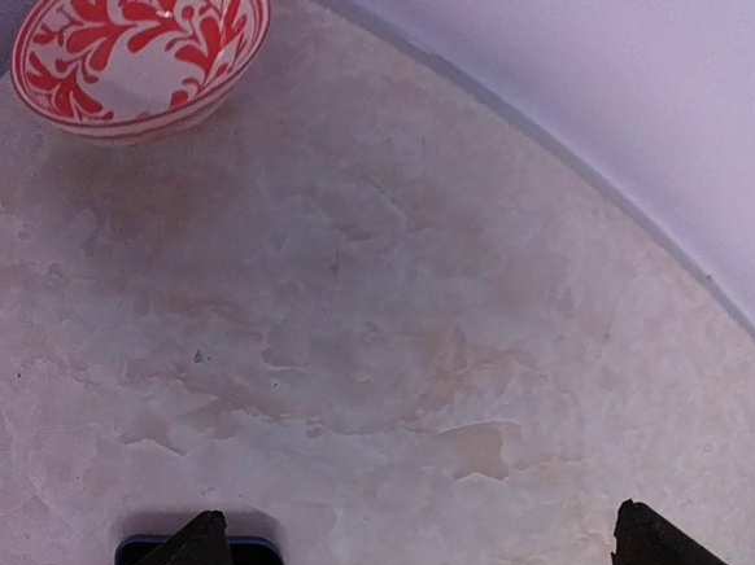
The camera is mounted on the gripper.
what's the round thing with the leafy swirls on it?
a bowl

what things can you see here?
a bowl, a mottled pale surface, a dark rounded-corner object, a plain pale surface at the upper right and two dark gripper tips.

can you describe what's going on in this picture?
a patterned bowl sits at the top left of a mottled pale stone-like surface, with a plain light surface running along the upper right. a dark object with rounded corners pokes in at the bottom left, and dark gripper tips show along the bottom edge. most of the middle is empty.

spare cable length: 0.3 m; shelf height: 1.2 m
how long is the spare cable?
the spare cable is 0.3 m long.

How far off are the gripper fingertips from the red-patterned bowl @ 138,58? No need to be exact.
24 cm

